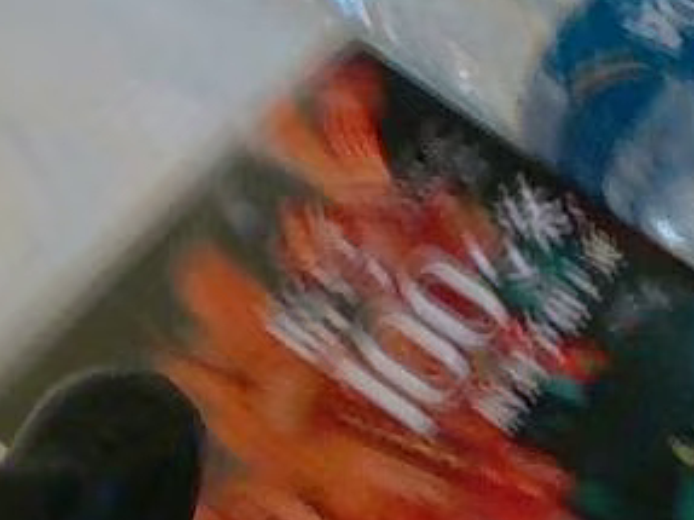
From the camera's viewpoint, the closer of the spot at pixel 450,64 and the spot at pixel 554,83 is the spot at pixel 554,83.
The estimated distance from the spot at pixel 450,64 to the spot at pixel 554,83 is 5.4 centimeters.
The vector from the spot at pixel 540,119 to the spot at pixel 608,455 has a length of 9.3 centimeters.
The spot at pixel 608,455 is at a depth of 23.3 centimeters.
The distance from the camera to the spot at pixel 18,187 is 25.2 centimeters.
The distance from the camera to the spot at pixel 540,119 is 26.9 centimeters.
The distance between the lens and the spot at pixel 542,257 is 26.4 centimeters.
The actual distance between the spot at pixel 18,187 and the spot at pixel 110,383 is close to 17.0 centimeters.
